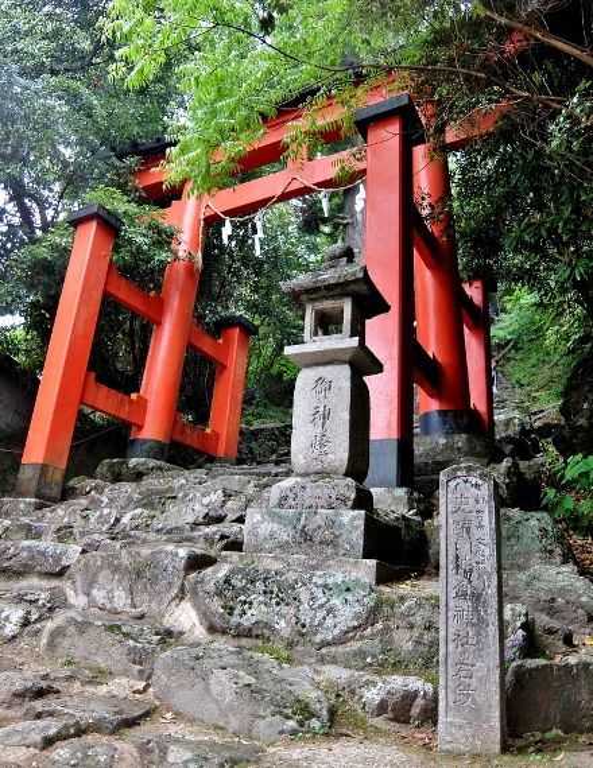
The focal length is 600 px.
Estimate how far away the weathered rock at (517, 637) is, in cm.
288.3
